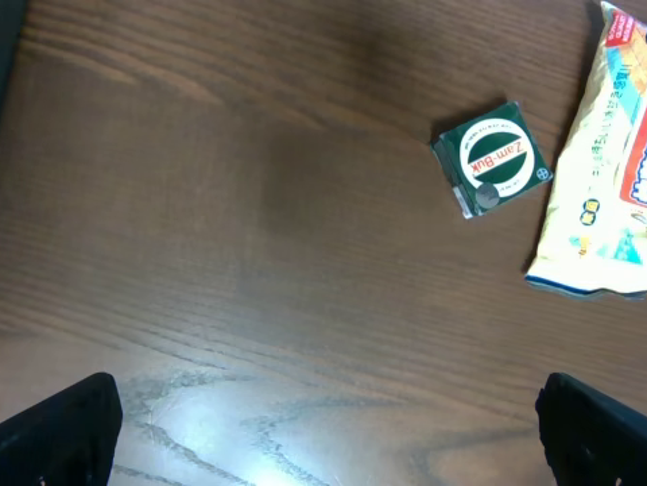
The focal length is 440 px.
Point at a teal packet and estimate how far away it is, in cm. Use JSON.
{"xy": [488, 154], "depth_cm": 30.4}
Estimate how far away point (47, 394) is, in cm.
28.2
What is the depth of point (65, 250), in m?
0.289
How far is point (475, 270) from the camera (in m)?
0.325
